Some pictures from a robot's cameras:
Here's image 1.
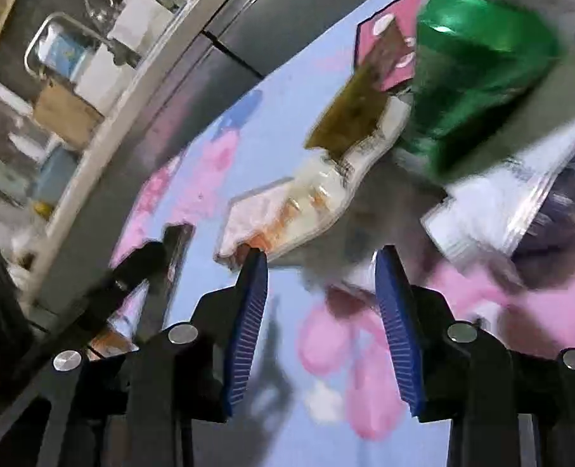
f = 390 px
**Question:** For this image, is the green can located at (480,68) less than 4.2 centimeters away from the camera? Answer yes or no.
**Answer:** no

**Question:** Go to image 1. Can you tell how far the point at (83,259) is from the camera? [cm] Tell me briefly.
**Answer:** That's 103.6 centimeters.

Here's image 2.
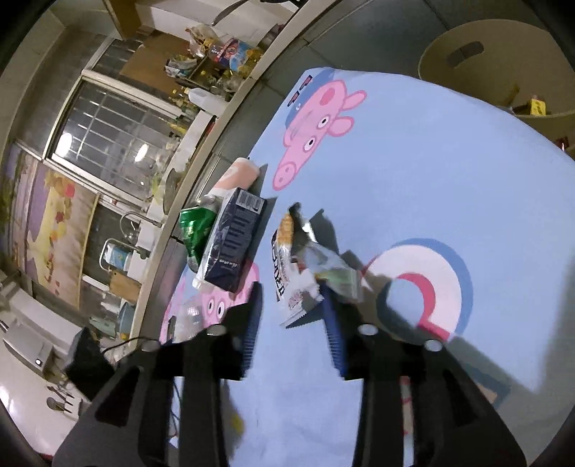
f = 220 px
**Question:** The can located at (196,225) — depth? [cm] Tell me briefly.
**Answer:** It's roughly 25.6 centimeters from the lens.

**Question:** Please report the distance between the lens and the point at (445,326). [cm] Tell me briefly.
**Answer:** Roughly 7.7 centimeters.

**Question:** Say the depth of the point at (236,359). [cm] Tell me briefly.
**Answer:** The point at (236,359) sits about 7.0 centimeters away.

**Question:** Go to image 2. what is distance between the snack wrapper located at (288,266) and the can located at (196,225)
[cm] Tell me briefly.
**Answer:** roughly 16.5 centimeters

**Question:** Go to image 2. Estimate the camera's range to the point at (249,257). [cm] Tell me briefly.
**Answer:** 26.2 centimeters.

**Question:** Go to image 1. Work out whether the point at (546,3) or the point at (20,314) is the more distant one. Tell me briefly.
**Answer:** The point at (20,314) sits farther back.

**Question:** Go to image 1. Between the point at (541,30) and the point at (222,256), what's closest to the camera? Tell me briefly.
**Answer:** Going with the point at (541,30).

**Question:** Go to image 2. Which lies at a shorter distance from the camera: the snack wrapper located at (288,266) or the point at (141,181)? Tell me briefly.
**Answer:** The snack wrapper located at (288,266), I think.

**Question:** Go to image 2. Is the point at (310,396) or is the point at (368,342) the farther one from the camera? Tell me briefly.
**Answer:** Probably the point at (310,396).

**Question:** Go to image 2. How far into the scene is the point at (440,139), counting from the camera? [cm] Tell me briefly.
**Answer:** Roughly 10.1 centimeters from the viewpoint.

